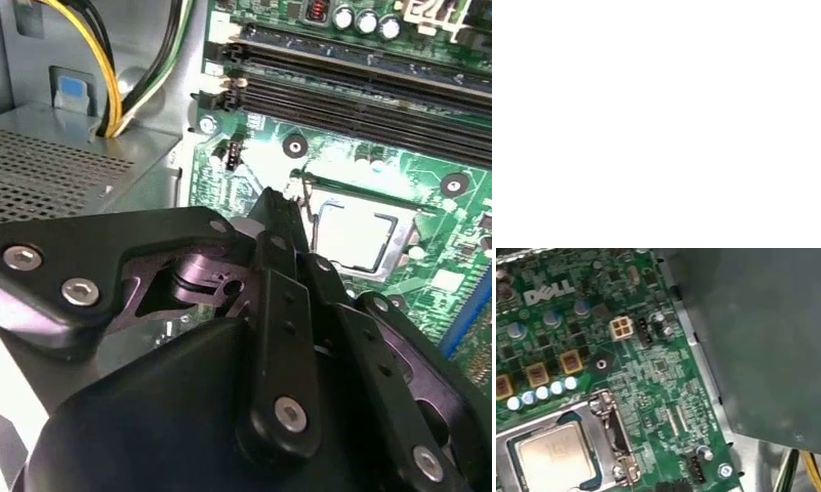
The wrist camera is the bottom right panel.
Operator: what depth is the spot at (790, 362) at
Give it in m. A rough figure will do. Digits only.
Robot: 0.15
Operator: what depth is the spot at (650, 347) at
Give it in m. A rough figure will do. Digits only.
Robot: 0.22
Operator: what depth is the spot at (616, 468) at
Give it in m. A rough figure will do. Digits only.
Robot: 0.21
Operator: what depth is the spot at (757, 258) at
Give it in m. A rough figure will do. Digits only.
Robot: 0.14
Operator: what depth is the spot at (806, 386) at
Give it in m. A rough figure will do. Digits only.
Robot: 0.14
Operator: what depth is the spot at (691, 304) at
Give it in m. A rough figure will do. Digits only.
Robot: 0.22
